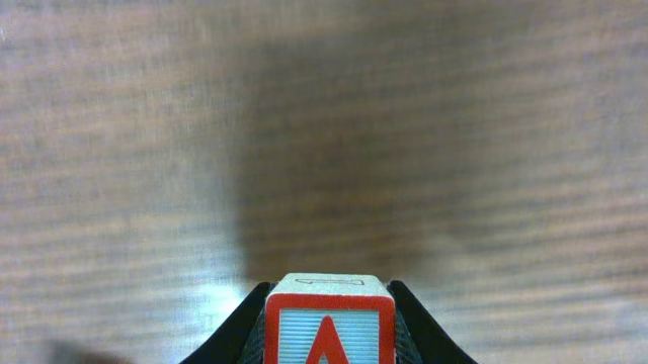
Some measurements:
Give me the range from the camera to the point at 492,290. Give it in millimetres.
around 104 millimetres
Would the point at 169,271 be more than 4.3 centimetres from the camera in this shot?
yes
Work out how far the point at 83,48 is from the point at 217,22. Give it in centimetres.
around 4.1 centimetres
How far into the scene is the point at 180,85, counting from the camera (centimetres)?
around 9.9 centimetres
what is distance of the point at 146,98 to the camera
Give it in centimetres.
around 9.9 centimetres
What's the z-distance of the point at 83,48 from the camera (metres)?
around 0.098 metres
